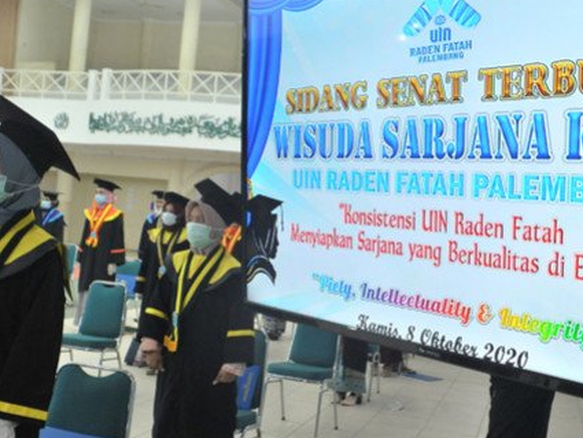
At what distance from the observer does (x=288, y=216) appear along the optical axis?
8.18ft

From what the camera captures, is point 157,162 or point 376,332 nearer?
point 376,332

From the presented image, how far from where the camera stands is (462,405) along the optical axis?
7.38m

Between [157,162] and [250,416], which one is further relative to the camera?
[157,162]

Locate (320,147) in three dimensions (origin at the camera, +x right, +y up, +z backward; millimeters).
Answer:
(87, 214, -2354)

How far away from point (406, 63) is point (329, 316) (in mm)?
771

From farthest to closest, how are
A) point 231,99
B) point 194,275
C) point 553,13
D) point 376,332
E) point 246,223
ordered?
point 231,99
point 194,275
point 246,223
point 376,332
point 553,13

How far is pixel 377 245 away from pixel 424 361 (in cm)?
794

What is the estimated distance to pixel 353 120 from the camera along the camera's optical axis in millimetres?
2245

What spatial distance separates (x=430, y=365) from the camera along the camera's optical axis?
375 inches

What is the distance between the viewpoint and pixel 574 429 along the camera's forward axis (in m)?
6.86

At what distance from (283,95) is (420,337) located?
0.92 metres

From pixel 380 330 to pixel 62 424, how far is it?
1.60 metres

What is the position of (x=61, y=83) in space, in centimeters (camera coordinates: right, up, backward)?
(-699, 412, -2405)

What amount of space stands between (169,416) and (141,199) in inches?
826

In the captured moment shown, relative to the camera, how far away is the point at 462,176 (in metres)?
1.93

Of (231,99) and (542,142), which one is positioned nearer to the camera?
(542,142)

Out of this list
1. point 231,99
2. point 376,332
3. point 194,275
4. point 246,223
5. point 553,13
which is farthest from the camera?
point 231,99

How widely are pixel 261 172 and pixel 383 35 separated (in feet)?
2.18

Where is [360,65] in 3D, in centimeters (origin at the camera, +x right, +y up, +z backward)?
(20, 44, -222)

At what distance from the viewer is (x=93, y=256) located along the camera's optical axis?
31.0ft

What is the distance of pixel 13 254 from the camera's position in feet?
8.95

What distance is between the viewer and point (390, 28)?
2136mm
